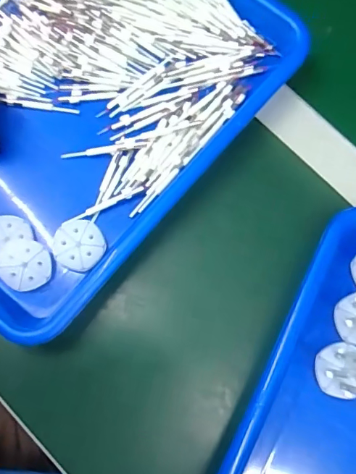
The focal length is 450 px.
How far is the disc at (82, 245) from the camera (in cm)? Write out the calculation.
Endpoints: (51, 246), (107, 246)
Real size: about 4.2 cm
Size in the image = 107 - 51 = 56 px
Distance from the camera = focal length * real size / size in the image = 450 * 4.2 / 56 = 33.8 cm
